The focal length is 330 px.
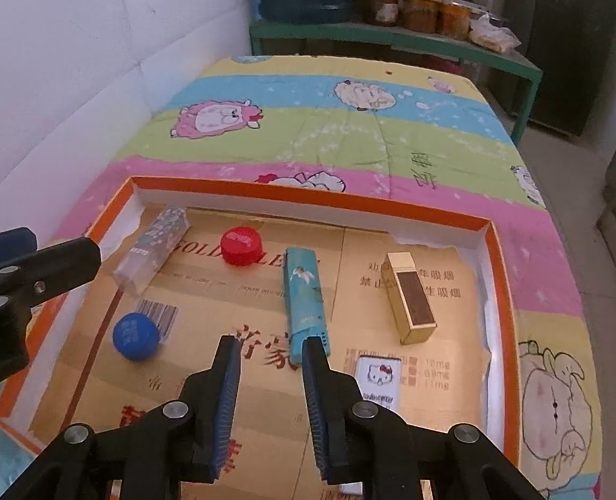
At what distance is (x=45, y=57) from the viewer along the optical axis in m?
0.210

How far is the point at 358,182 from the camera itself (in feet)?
0.985

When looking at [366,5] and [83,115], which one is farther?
[366,5]

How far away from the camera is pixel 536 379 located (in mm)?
180

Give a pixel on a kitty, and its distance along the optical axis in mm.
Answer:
[379,378], 170 mm

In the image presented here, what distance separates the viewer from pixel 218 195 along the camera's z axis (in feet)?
0.849

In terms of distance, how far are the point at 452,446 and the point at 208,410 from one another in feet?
0.203

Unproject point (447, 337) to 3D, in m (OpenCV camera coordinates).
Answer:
(0.092, 0.056, 0.198)

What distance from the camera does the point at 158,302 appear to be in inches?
8.18

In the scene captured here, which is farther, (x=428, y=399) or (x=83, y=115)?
(x=83, y=115)

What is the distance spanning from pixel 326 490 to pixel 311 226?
18.7 cm

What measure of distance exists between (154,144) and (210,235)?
185mm

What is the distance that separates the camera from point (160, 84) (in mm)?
428

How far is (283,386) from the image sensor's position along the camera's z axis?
0.178 m

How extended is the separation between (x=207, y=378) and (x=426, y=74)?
61.7cm

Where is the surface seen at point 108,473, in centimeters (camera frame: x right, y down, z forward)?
(-4.6, 5.4, 5.6)

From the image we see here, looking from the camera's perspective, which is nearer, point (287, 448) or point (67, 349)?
point (287, 448)

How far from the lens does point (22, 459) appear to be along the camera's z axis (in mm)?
125
